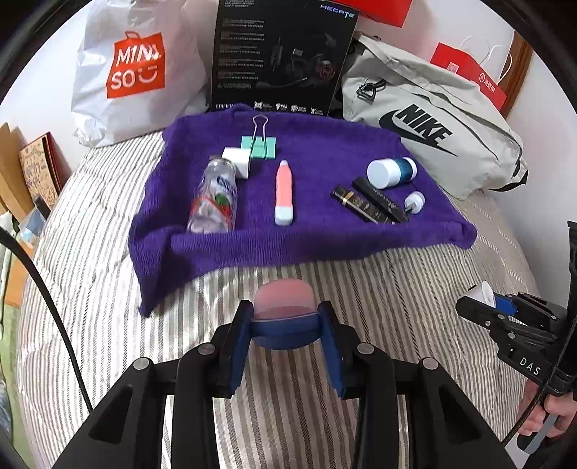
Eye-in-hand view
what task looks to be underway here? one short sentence The gripper seems to be picking up or placing one of several small items on a bed.
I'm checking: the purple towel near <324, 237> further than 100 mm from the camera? Yes.
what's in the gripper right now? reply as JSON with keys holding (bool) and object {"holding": true, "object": "small rounded pink-and-blue case"}
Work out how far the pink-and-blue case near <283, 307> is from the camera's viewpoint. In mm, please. About 111 mm.
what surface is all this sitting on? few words a bed with a striped, light-coloured cover
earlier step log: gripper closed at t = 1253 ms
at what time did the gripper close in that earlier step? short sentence The gripper closed at 1253 ms.
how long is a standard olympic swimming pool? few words 50 metres
